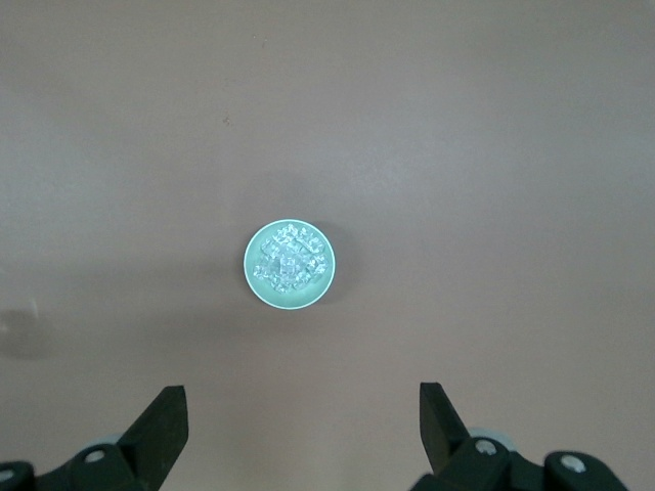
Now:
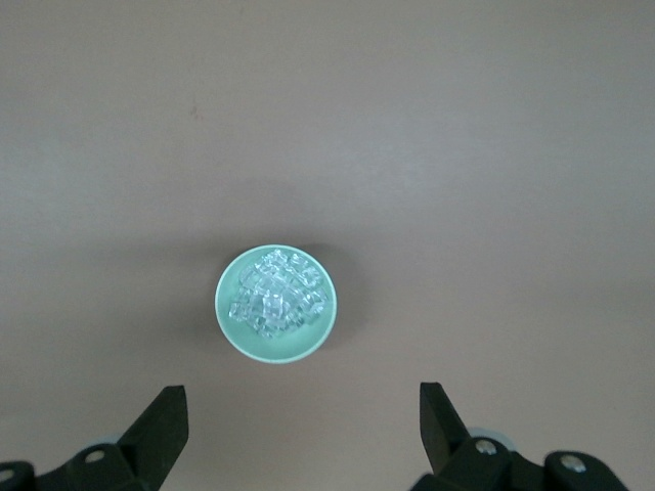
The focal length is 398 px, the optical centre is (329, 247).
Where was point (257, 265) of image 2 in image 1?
[274, 237]
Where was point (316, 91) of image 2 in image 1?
[320, 105]
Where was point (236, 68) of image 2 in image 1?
[259, 87]
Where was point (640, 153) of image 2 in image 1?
[565, 153]
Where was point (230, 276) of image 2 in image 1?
[254, 245]
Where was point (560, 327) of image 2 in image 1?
[508, 287]
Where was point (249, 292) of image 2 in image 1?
[268, 257]
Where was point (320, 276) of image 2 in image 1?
[323, 244]
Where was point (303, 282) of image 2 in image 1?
[310, 250]
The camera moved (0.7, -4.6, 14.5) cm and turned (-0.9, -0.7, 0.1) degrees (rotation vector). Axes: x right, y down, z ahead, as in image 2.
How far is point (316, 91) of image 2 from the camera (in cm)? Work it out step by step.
In image 1: (320, 105)
Lens distortion: small
With the camera's turn undone = (320, 105) rotated by (0.9, 0.7, -0.1) degrees = (325, 98)
Parallax in x = 325 - 316 = 9 px, too small to triangulate
Depth ≈ 46.4 cm
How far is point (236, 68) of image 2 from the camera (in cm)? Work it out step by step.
In image 1: (259, 87)
Lens distortion: small
With the camera's turn undone = (259, 87) rotated by (0.9, 0.7, -0.1) degrees = (263, 80)
Parallax in x = 263 - 236 = 27 px
Pixels from centre = 263 - 329 = -66 px
Depth = (focal length × move right - pixels from centre × move ahead) / parallax = (398 × 0.7 - (-66) × 14.5) / 27 = (278.6 - (-957)) / 27 = 1235.6 / 27 = 45.8 cm
